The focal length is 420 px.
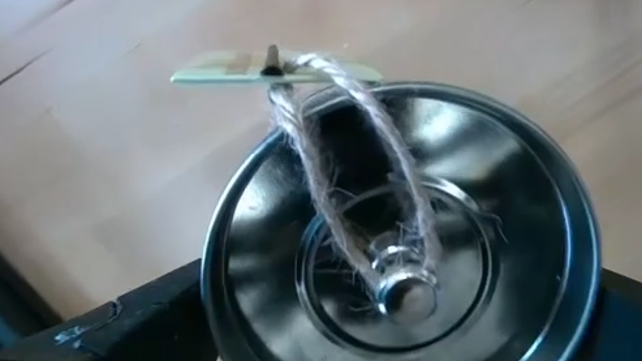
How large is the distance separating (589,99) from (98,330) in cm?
17.6

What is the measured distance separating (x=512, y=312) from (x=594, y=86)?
4.51 inches

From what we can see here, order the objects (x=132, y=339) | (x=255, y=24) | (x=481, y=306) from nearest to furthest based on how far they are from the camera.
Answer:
(x=132, y=339), (x=481, y=306), (x=255, y=24)

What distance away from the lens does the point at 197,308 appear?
0.087 m

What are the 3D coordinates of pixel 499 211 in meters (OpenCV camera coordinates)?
(0.040, 0.007, 0.091)

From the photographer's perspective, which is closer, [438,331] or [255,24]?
[438,331]

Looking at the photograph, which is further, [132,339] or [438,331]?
[438,331]

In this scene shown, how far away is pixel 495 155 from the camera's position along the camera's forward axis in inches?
3.47

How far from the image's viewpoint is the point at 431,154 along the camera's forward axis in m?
0.091

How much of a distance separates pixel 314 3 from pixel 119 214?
0.109 metres

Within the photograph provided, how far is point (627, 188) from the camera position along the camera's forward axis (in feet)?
0.544

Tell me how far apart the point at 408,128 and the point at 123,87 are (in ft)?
0.381

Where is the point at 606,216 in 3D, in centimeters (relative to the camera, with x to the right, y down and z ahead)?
(12.1, 1.5, 16.9)

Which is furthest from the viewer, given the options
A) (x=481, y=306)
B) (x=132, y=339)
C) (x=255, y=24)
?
(x=255, y=24)

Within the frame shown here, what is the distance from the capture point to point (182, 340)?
0.269 ft

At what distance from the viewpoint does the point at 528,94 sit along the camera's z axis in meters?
0.159

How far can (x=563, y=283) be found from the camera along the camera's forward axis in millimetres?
84

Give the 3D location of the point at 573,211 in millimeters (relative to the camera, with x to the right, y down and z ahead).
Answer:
(53, 7, 85)

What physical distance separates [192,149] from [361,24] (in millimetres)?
78

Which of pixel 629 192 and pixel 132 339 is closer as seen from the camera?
pixel 132 339

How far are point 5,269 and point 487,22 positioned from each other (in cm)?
20.8

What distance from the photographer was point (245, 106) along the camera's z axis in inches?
6.33

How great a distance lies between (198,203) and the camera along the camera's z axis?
169mm
